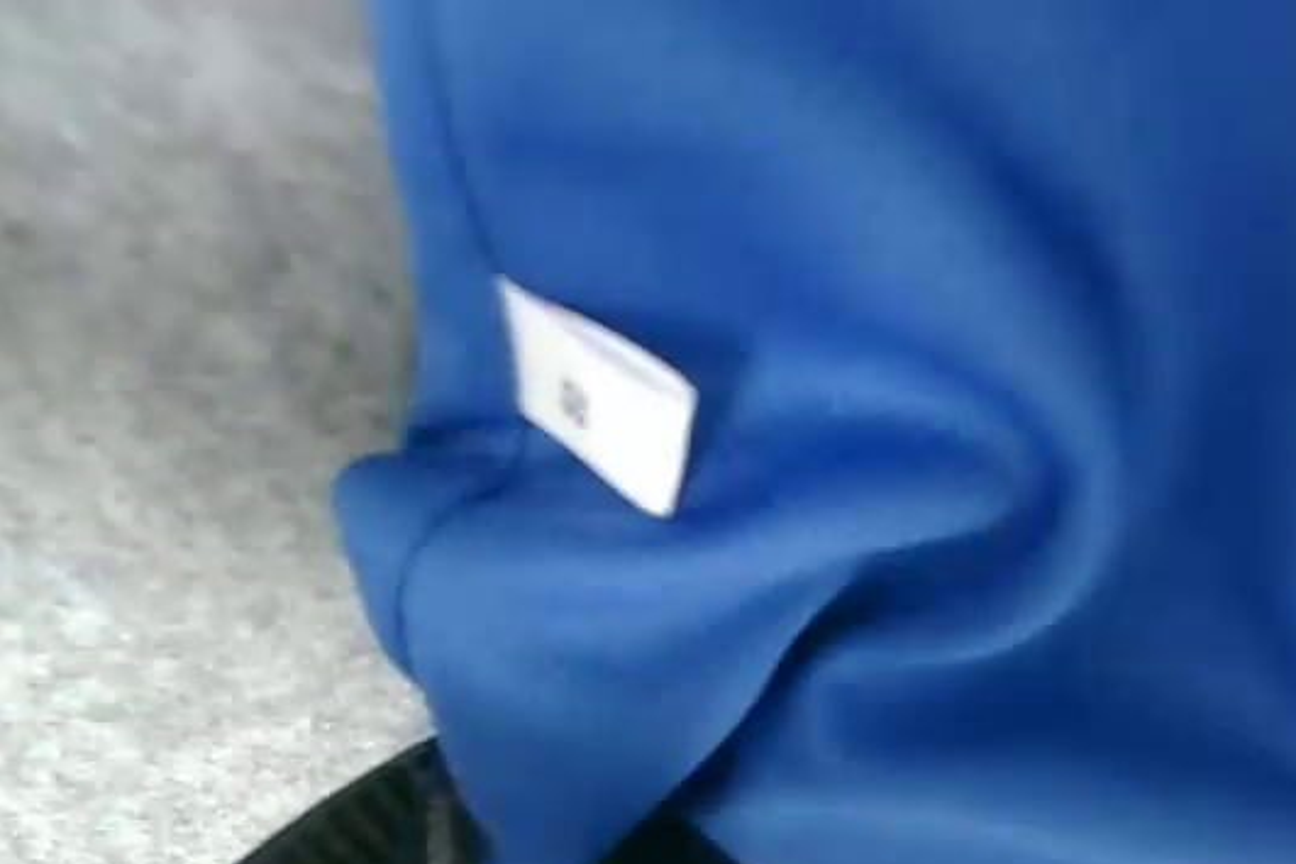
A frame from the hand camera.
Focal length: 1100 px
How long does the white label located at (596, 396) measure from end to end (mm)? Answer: 18
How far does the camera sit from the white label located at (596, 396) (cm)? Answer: 8.7
